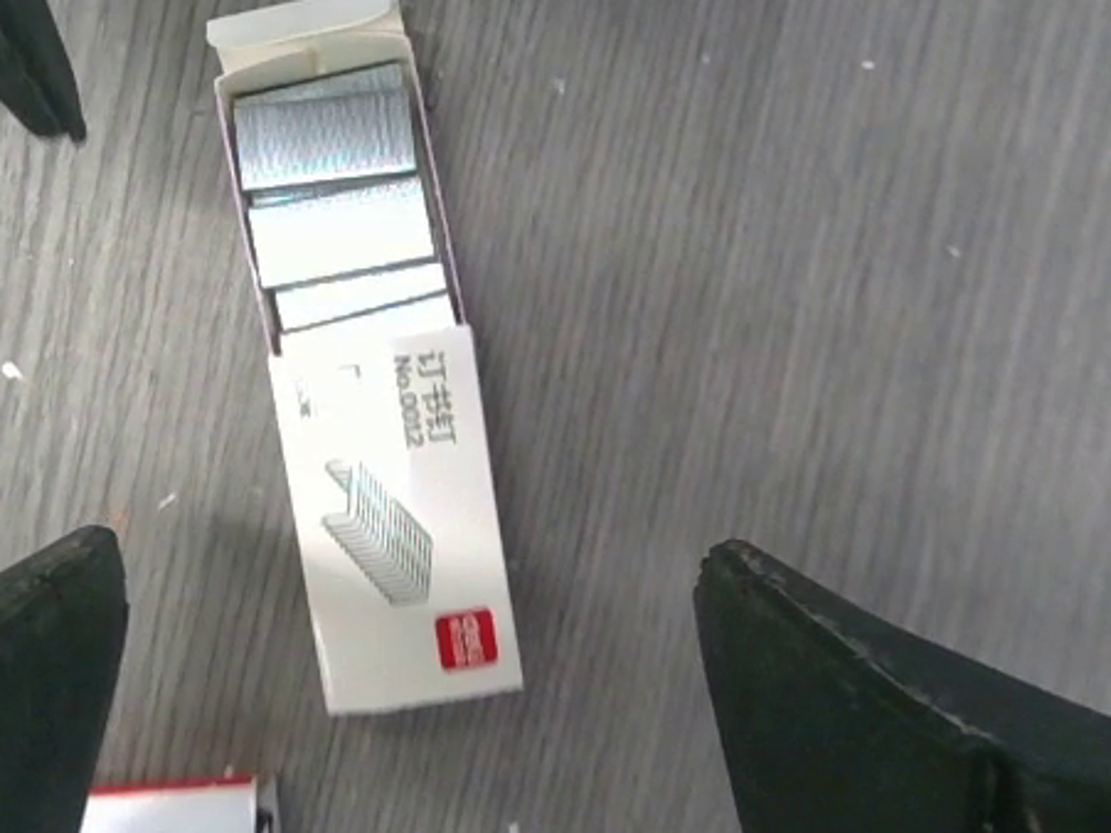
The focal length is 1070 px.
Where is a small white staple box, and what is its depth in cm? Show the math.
Pixel: (321, 107)
Edges: (304, 0), (432, 703)
Span in pixels = sqrt((432 - 304)**2 + (703 - 0)**2) = 715 px
True span ~ 10.5 cm
Depth = focal length * true span / span in pixels = 1070 * 10.5 / 715 = 15.7 cm
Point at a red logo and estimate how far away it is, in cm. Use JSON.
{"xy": [466, 632], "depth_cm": 15.6}
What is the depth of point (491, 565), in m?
0.156
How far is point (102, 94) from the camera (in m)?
0.171
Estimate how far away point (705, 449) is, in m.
0.173
